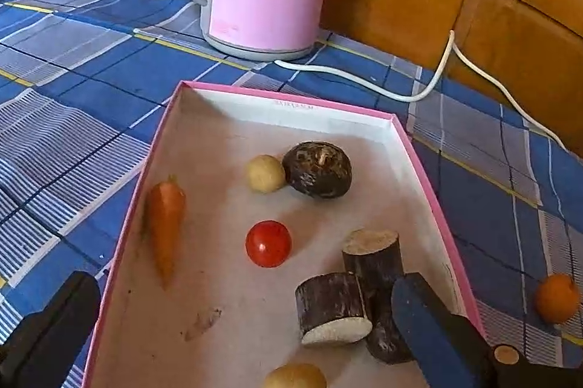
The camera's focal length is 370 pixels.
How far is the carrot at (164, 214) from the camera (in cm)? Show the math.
Actual size ~ 5.5 cm
Opposite edges: (157, 274), (169, 179)
Size in the image = sqrt((169 - 157)**2 + (274 - 179)**2) = 96 px
Depth = focal length * actual size / size in the image = 370 * 5.5 / 96 = 21.2 cm
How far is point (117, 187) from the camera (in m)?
0.238
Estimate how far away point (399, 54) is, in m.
0.515
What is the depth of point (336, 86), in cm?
39.2
